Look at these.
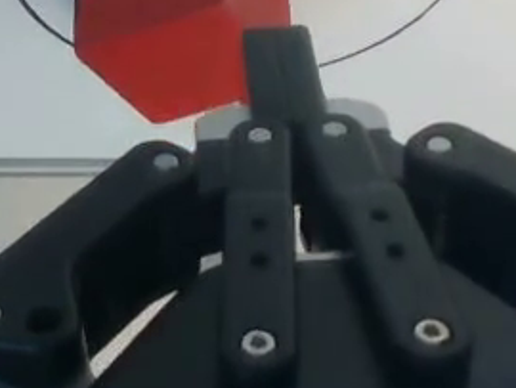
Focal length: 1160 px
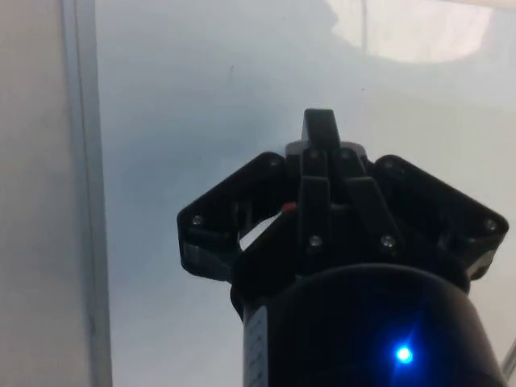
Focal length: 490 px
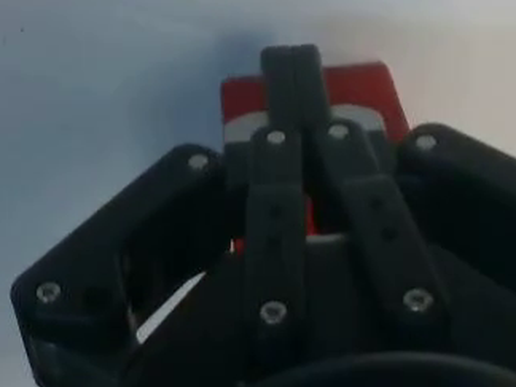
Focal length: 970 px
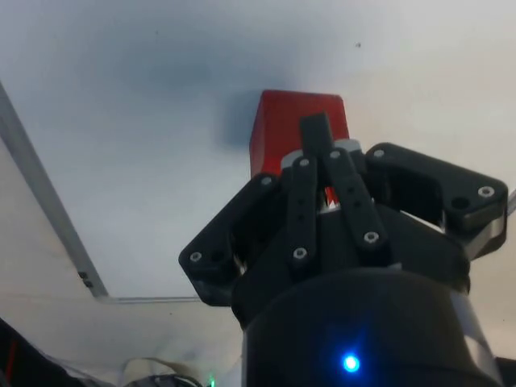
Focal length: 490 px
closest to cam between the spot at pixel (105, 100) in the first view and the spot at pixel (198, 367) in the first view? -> The spot at pixel (198, 367) in the first view.
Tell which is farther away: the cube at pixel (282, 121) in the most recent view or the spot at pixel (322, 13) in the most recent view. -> The cube at pixel (282, 121) in the most recent view.
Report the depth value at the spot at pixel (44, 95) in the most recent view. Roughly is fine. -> About 285 millimetres.
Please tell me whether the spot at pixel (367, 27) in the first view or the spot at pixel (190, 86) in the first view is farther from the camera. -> The spot at pixel (367, 27) in the first view.
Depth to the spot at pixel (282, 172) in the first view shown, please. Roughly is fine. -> About 172 millimetres.
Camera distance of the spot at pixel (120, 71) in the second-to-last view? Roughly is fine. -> About 278 millimetres.
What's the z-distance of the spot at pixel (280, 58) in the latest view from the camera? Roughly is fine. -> About 265 millimetres.
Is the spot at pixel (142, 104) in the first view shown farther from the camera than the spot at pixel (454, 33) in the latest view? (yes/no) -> Yes.
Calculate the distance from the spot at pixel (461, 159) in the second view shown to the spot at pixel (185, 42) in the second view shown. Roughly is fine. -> About 200 millimetres.
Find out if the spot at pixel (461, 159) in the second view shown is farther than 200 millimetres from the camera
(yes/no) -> Yes.
